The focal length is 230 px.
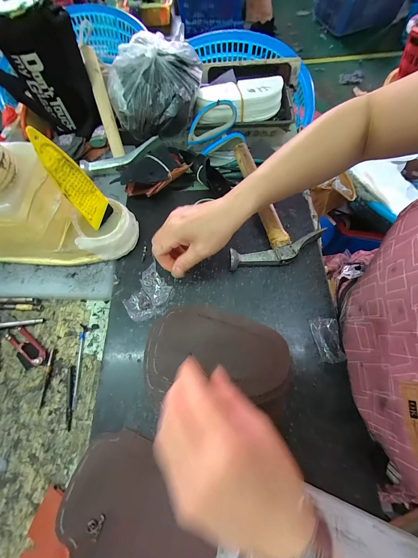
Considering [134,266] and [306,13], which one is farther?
[306,13]

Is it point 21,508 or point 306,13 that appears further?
point 306,13

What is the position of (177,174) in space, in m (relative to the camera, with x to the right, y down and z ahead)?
(-0.053, -0.176, 0.396)

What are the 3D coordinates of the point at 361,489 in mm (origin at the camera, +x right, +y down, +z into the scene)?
(157, 218, 243)

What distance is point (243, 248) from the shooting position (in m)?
0.355

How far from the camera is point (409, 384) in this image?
0.192 metres

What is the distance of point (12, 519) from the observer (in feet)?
0.869

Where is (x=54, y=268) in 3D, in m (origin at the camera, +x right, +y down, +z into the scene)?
(-0.229, -0.015, 0.347)

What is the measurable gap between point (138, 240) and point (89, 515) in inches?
12.74

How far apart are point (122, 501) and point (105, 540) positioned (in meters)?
0.030

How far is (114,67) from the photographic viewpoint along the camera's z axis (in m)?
0.369

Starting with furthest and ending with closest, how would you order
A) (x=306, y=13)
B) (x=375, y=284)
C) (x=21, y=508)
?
(x=306, y=13), (x=21, y=508), (x=375, y=284)

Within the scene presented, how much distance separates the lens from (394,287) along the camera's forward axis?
0.213 meters

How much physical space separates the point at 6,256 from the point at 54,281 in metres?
0.076

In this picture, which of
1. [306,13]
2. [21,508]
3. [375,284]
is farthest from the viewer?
[306,13]

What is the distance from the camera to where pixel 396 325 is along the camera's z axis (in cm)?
20.9

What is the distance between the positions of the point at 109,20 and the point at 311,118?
0.776 meters

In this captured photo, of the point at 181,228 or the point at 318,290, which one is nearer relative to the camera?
the point at 181,228

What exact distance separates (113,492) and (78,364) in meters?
0.155

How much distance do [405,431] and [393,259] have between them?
14.5 cm

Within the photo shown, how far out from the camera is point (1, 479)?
278 millimetres

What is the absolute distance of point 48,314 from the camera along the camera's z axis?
0.355 metres

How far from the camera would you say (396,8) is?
1.635 meters
